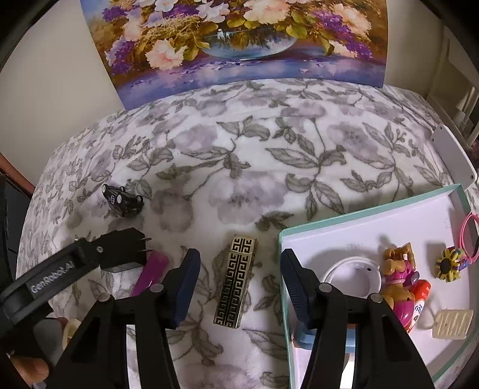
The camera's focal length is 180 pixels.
I'd like the distance from the camera to the gold-patterned lighter. Use inches. Return JSON. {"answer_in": 5.5}
Any idea how wide the gold-patterned lighter is (inches)? Return JSON. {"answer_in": 0.8}
